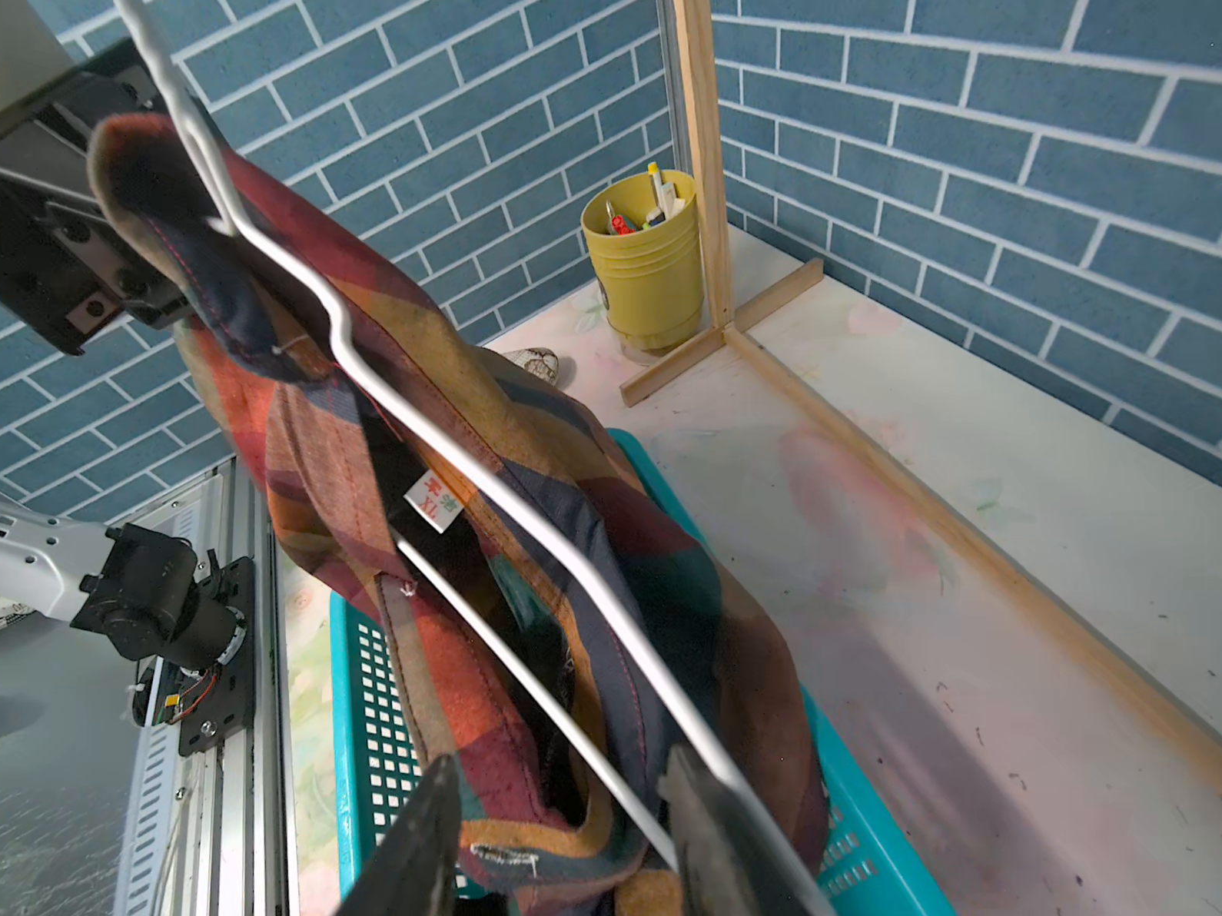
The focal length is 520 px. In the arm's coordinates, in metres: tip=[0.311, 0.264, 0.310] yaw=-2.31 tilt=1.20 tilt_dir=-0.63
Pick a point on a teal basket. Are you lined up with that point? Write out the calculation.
Teal basket: at (878, 885)
Spot straight below the gripper: (682, 909)
Gap right in the image: about 0.093 m
Gap up in the image: about 0.002 m
Image right, in the arm's axes = (cos(yaw), sin(yaw)) = (cos(-2.31), sin(-2.31)) = (-0.674, -0.739)
Image up, in the arm's axes = (-sin(yaw), cos(yaw)) = (0.739, -0.674)
Move = gap right * image right + gap up * image up = 0.093 * (-0.674, -0.739) + 0.002 * (0.739, -0.674) = (-0.061, -0.070) m
New position = tip + move = (0.311, 0.264) + (-0.061, -0.070) = (0.250, 0.194) m
Distance to move = sqrt((-0.061)^2 + (-0.070)^2) = 0.093 m
Lined up (within 0.02 m)? 0.093 >= 0.02, so no
